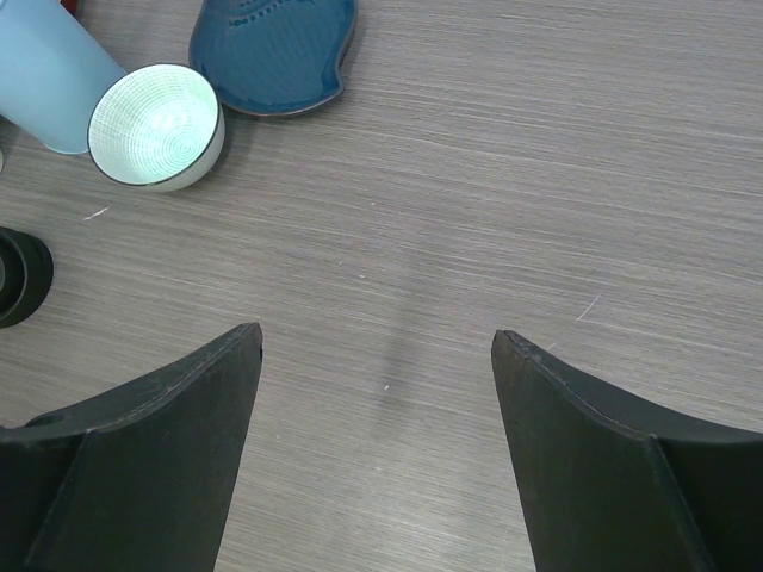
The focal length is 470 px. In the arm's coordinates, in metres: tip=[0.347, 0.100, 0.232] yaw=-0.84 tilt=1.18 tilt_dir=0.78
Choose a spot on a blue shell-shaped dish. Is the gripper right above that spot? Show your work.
Blue shell-shaped dish: at (268, 54)
Spot straight below the gripper: (412, 393)
Error right in the picture ≈ -0.125 m
Error up in the picture ≈ 0.300 m
Picture right, in the arm's axes = (cos(yaw), sin(yaw)) = (cos(-0.84), sin(-0.84)) = (0.667, -0.745)
Picture up, in the arm's axes = (-sin(yaw), cos(yaw)) = (0.745, 0.667)
Move = error right × picture right + error up × picture up = -0.125 × (0.667, -0.745) + 0.300 × (0.745, 0.667) = (0.140, 0.293) m
Goal = tip + move = (0.347, 0.100) + (0.140, 0.293) = (0.487, 0.393) m
Distance to move = √(0.140² + 0.293²) = 0.325 m
Lined up (within 0.02 m)? 0.325 ≥ 0.02, so no
